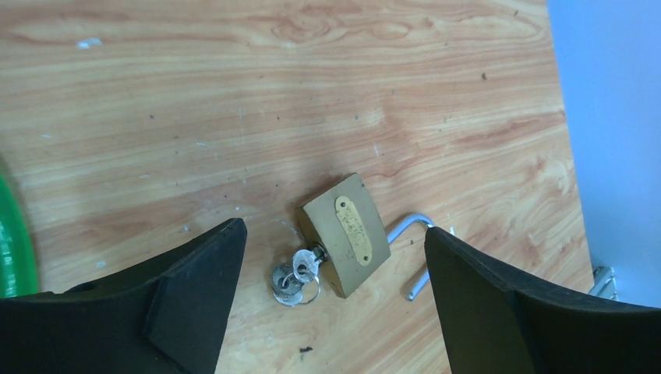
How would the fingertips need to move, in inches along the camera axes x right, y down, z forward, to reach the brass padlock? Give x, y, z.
(0.1, 0.1, 2.4)
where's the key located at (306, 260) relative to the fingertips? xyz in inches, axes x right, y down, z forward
(-0.7, 0.9, 1.9)
